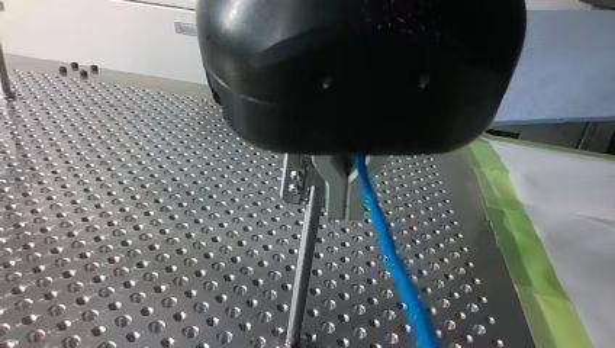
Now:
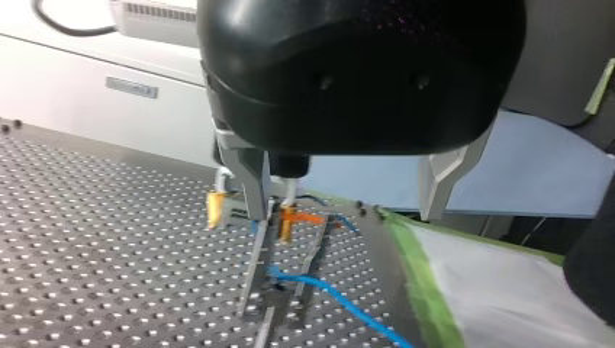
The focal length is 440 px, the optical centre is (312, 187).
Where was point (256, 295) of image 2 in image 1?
[295, 174]
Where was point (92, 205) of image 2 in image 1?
[162, 133]
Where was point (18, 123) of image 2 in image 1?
[94, 68]
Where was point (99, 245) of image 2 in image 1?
[169, 167]
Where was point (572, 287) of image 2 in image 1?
out of view
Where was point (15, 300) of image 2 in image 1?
[96, 213]
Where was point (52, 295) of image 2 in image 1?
[129, 208]
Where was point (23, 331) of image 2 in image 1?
[104, 238]
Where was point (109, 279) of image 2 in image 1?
[179, 195]
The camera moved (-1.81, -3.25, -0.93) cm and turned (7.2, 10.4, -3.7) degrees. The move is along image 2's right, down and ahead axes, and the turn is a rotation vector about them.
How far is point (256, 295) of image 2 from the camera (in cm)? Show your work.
In image 1: (295, 174)
Lens distortion: small
With the camera's turn undone = (295, 174) rotated by (-7.2, -10.4, 3.7) degrees = (212, 226)
Parallax in y = 226 - 295 = -69 px
Pixels from centre = 226 - 187 = 39 px
Depth = (focal length · move down - pixels from centre · move ahead) / parallax = (440 · (-3.25) - 39 · (-0.93)) / (-69) = (-1430 - (-36.27)) / (-69) = -1393.73 / (-69) = 20.2 cm
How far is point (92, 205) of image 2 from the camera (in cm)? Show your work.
In image 1: (162, 133)
Lens distortion: small
With the camera's turn undone = (162, 133) rotated by (-7.2, -10.4, 3.7) degrees = (70, 174)
Parallax in y = 174 - 205 = -31 px
Pixels from centre = 174 - 187 = -13 px
Depth = (focal length · move down - pixels from centre · move ahead) / parallax = (440 · (-3.25) - (-13) · (-0.93)) / (-31) = (-1430 - 12.09) / (-31) = -1442.09 / (-31) = 46.5 cm
